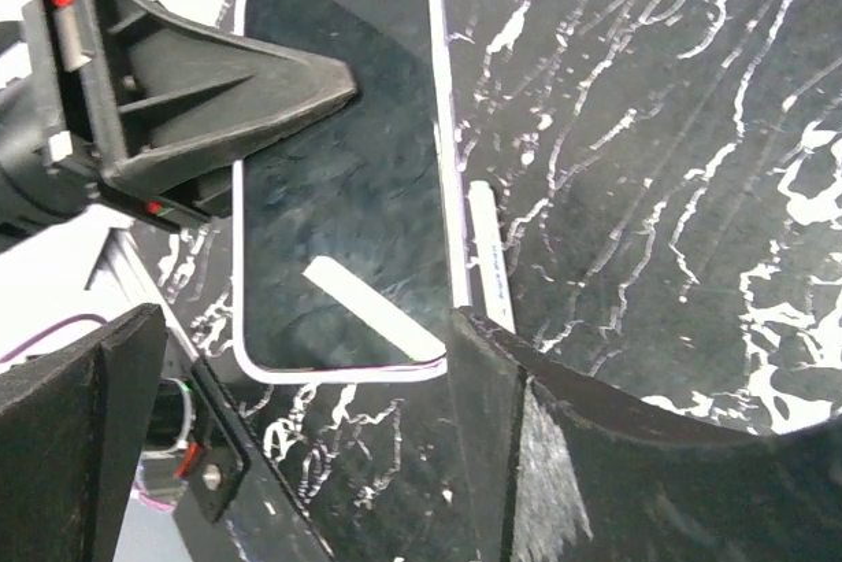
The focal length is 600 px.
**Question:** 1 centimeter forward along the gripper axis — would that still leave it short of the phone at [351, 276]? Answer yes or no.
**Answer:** Yes

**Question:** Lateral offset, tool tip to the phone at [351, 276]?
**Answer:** 13 millimeters to the right

